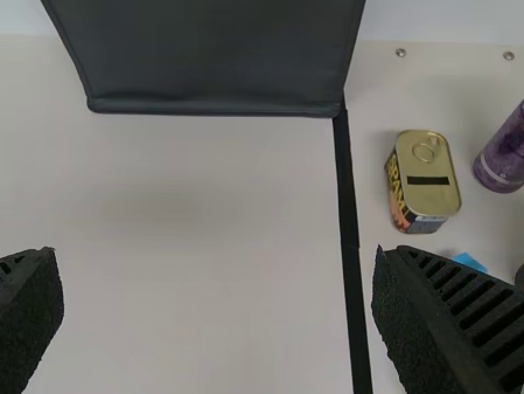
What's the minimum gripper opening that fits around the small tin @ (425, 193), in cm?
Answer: roughly 6.3 cm
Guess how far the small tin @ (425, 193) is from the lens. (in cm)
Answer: roughly 45.0 cm
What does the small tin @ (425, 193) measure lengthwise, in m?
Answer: roughly 0.109 m
